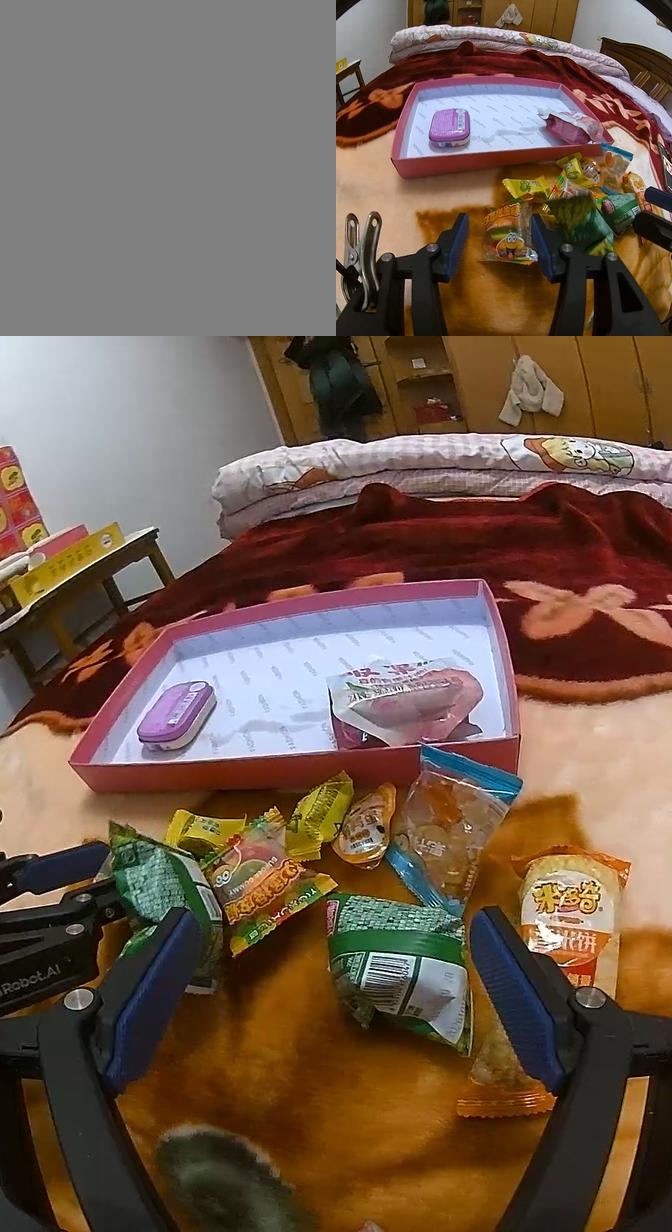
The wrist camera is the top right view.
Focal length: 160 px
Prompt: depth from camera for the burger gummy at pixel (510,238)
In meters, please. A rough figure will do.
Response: Around 0.09 meters.

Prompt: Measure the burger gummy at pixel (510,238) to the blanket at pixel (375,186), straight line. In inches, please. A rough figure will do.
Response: Best guess: 6 inches.

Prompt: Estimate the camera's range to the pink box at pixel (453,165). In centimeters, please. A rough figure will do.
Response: The depth is 14 centimeters.

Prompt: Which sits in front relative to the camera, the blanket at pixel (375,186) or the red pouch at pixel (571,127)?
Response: The blanket, by the look of it.

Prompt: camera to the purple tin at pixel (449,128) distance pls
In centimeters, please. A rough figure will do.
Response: About 17 centimeters from the camera.

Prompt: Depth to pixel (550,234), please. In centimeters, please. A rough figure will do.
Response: Looks like 8 centimeters.

